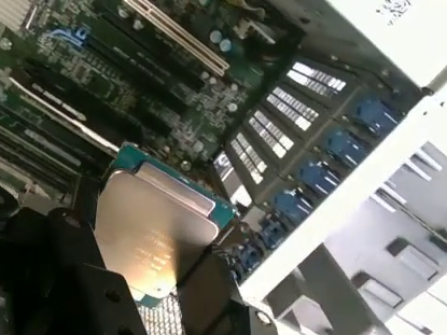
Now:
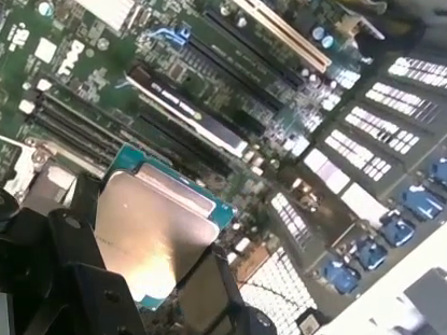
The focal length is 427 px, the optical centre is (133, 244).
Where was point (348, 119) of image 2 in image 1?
[251, 122]
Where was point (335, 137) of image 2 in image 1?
[239, 141]
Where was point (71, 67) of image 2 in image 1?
out of view
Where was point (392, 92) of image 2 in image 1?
[285, 96]
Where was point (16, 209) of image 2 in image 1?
on the gripper
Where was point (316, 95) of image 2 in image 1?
[221, 97]
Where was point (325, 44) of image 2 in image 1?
[223, 48]
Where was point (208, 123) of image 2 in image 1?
[93, 124]
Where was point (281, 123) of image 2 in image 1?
[189, 125]
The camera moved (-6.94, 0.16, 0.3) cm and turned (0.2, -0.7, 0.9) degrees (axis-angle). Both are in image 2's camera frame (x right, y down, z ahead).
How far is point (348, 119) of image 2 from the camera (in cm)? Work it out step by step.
Same point in image 1: (251, 122)
Lens distortion: small
Corrected for the turn = (251, 122) rotated by (-0.2, 0.7, -0.9) degrees = (255, 121)
Shift in x = 255 - 348 = -93 px
Pixels from centre = 255 - 133 = 122 px
Depth = (focal length × move right - pixels from centre × move ahead) / shift = (427 × (-6.94) - 122 × 0.3) / (-93) = (-2963.38 - 36.6) / (-93) = -2999.98 / (-93) = 32.3 cm
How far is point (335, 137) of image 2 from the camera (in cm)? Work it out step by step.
Same point in image 1: (239, 141)
Lens distortion: small
Corrected for the turn = (239, 141) rotated by (-0.2, 0.7, -0.9) degrees = (243, 141)
Shift in x = 243 - 335 = -92 px
Pixels from centre = 243 - 133 = 110 px
Depth = (focal length × move right - pixels from centre × move ahead) / shift = (427 × (-6.94) - 110 × 0.3) / (-92) = (-2963.38 - 33) / (-92) = -2996.38 / (-92) = 32.6 cm
